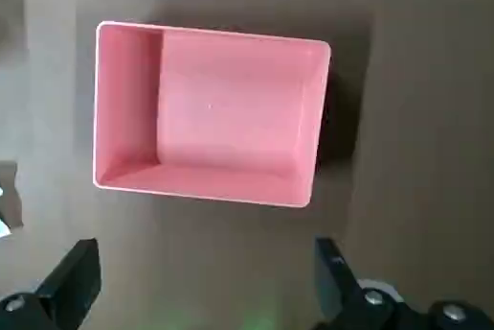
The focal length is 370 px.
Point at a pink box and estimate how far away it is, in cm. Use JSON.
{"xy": [208, 114], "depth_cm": 62.2}
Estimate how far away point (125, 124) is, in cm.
61.8
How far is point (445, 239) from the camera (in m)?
0.655
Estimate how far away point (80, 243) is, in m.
0.133
